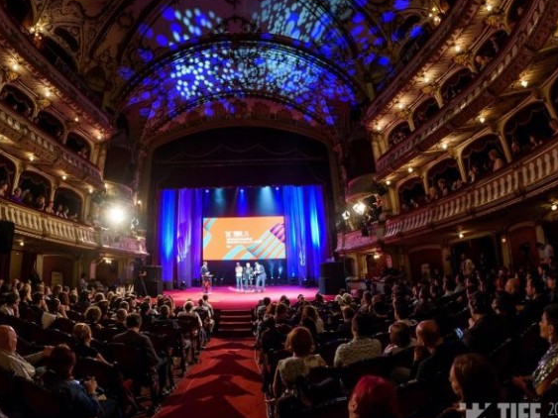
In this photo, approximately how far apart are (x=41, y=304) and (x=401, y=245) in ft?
46.1

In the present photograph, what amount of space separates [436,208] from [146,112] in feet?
48.1

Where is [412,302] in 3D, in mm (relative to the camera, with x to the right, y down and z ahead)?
(3029, 2129, 9275)

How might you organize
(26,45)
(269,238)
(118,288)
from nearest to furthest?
(26,45) < (118,288) < (269,238)

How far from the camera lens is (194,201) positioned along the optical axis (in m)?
24.0

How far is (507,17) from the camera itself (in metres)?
11.4

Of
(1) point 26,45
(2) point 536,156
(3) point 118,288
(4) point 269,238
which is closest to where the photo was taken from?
(2) point 536,156

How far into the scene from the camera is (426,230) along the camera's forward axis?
45.8ft

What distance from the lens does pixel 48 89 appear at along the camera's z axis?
13.7m

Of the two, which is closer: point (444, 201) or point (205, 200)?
point (444, 201)

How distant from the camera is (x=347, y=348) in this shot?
149 inches

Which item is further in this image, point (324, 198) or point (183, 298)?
point (324, 198)

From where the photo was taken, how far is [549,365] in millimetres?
3001

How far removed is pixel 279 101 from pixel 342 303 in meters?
14.5

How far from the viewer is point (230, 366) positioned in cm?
727

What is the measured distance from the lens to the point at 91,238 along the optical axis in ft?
52.6

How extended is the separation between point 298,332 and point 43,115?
630 inches

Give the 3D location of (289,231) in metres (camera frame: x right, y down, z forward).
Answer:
(0.60, 1.32, 23.67)

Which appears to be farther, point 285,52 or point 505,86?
point 285,52

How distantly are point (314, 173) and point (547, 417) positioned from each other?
19.8 m

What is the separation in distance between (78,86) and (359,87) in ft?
40.6

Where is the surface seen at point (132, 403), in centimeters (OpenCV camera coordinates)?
(-160, 211, 420)

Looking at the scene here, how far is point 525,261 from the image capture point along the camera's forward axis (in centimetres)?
1258
